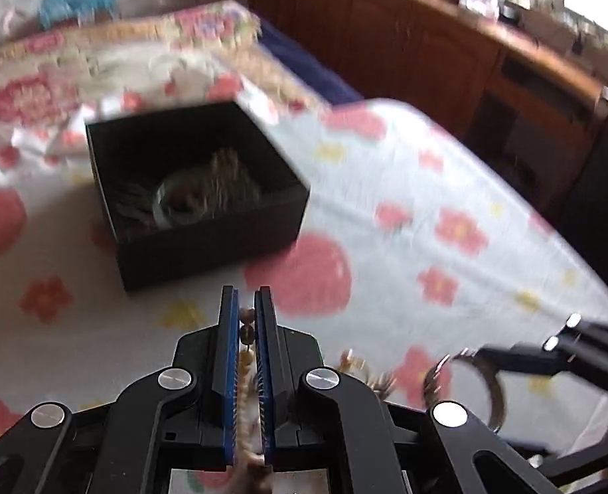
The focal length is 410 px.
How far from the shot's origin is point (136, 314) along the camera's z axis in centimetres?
24.0

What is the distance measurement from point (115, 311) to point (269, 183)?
14.5 centimetres

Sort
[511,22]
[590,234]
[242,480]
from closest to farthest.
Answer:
[242,480] < [590,234] < [511,22]

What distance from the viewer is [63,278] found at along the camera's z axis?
0.791 feet

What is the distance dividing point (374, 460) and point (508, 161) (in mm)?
1791

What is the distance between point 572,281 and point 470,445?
14.36 inches

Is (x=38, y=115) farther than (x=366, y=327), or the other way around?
(x=38, y=115)

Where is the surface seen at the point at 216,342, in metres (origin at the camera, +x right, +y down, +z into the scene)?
(-0.021, 0.023, 0.096)

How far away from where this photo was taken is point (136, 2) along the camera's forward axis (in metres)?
1.649

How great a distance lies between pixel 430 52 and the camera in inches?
52.09

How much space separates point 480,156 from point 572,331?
1.505 m

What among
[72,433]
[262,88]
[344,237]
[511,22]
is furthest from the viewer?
[511,22]

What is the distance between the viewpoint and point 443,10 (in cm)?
120.2

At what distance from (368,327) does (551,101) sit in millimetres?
1224

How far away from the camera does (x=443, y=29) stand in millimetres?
1235

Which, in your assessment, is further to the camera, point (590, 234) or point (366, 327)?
point (590, 234)

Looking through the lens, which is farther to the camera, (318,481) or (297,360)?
(318,481)

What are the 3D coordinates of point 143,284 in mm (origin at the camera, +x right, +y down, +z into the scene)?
(-101, 25, 244)

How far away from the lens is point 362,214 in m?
0.342

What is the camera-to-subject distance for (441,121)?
1.418 m

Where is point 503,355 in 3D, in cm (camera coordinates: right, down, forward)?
(12.1, 6.7, 22.0)

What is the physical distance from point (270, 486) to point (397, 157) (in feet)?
1.092

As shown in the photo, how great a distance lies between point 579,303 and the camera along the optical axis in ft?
1.062
